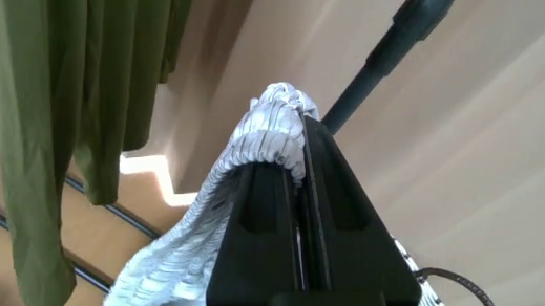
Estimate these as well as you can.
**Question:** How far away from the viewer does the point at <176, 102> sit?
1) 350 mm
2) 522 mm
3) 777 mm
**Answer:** 3) 777 mm

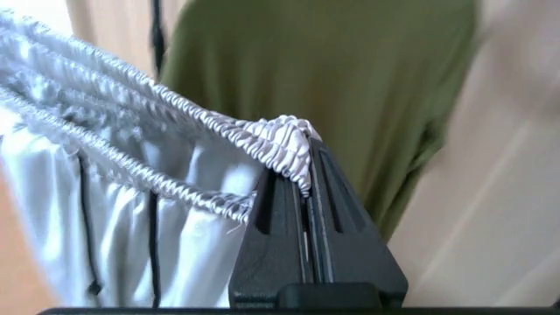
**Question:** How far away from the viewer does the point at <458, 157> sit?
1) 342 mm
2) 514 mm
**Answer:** 2) 514 mm

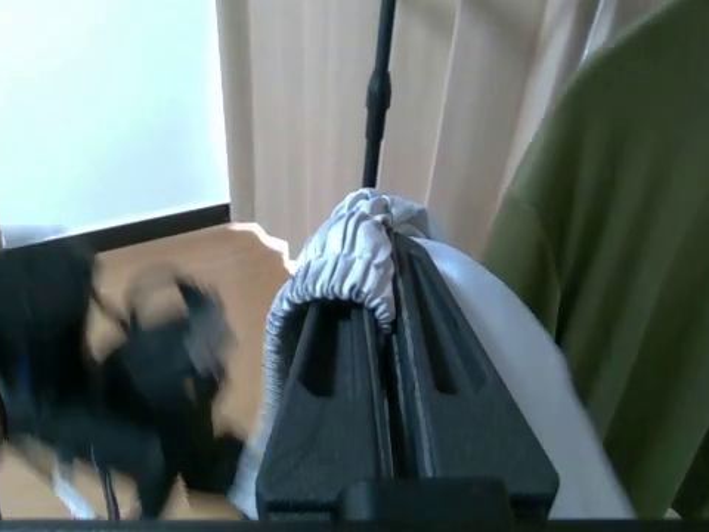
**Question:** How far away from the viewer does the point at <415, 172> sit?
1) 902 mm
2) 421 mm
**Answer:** 1) 902 mm

